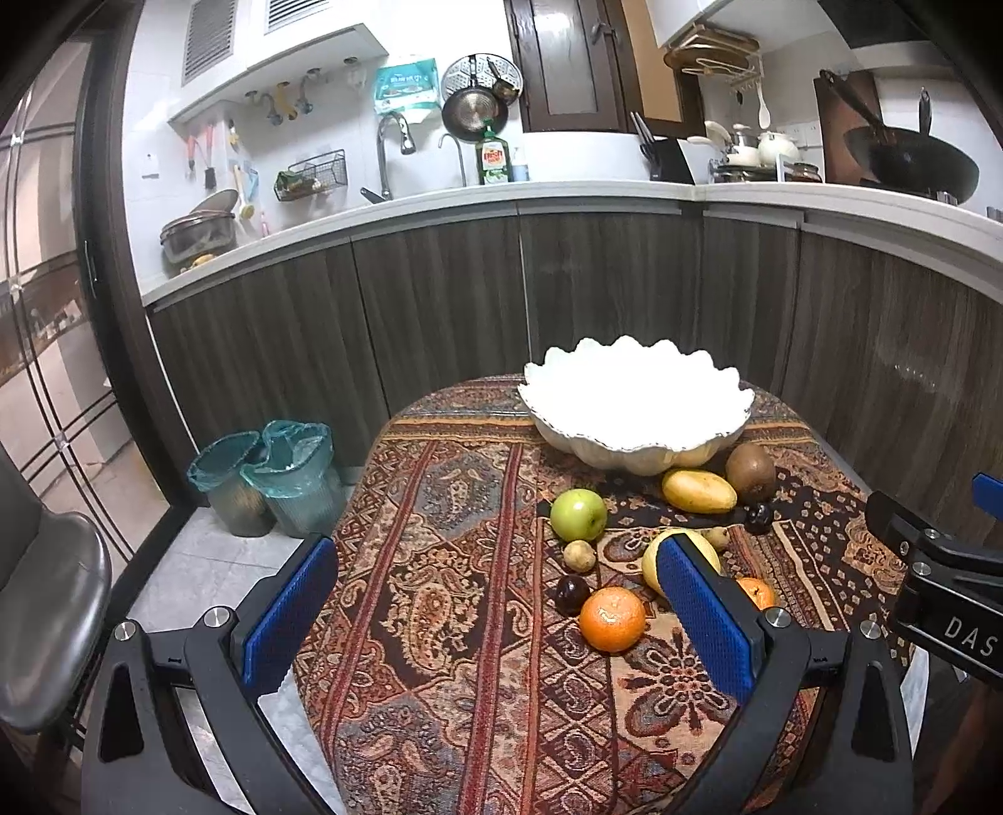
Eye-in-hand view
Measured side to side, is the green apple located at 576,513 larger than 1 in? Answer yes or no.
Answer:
yes
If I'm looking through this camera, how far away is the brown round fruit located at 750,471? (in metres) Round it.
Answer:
About 0.31 m.
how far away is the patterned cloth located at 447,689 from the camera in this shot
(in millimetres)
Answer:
It's about 214 mm away.
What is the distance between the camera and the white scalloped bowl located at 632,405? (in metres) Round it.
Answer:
Somewhere near 0.50 m.
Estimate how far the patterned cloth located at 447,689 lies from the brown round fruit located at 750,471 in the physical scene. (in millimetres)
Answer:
Around 317 mm.
